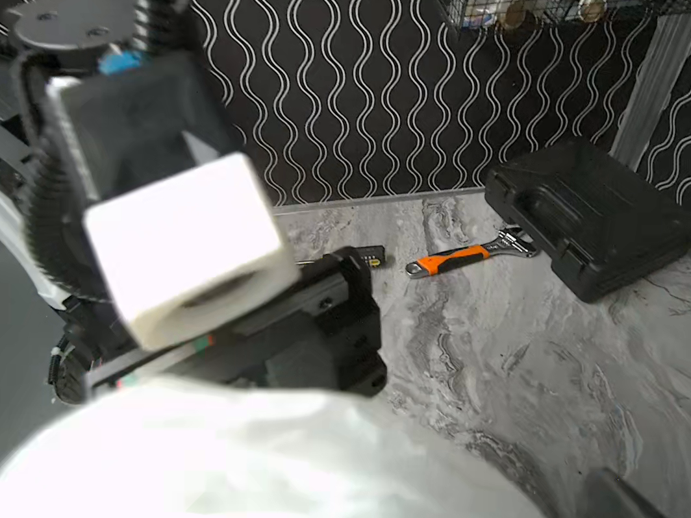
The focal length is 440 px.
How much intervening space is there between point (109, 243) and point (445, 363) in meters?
0.49

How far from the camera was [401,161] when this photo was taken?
744 mm

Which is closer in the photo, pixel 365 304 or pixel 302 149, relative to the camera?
pixel 365 304

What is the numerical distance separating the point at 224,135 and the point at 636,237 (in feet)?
2.00

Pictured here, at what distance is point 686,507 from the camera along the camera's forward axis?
39.9 cm

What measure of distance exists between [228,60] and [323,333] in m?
0.56

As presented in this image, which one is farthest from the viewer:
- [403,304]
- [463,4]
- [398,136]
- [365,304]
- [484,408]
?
[398,136]

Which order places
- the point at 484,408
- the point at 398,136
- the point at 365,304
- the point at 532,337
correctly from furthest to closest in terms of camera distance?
the point at 398,136 > the point at 532,337 > the point at 484,408 > the point at 365,304

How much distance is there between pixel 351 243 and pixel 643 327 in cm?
40.5

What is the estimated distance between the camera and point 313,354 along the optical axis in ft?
0.46

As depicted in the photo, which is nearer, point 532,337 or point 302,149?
point 532,337

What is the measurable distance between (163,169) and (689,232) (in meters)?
0.67

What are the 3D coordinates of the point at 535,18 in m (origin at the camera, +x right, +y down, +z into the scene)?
(0.206, -0.243, 0.453)

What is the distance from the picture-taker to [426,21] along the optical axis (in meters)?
0.59

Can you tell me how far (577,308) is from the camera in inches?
21.66

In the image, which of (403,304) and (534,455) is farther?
(403,304)

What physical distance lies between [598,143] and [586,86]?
12.0 cm

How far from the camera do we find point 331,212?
2.341 feet

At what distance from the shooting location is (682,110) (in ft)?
2.06

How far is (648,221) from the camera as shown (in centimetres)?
55.9

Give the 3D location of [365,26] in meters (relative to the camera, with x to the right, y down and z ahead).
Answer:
(0.029, -0.298, 0.590)

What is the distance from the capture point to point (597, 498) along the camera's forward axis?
0.306 feet

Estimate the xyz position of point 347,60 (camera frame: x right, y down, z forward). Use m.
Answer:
(0.004, -0.267, 0.621)
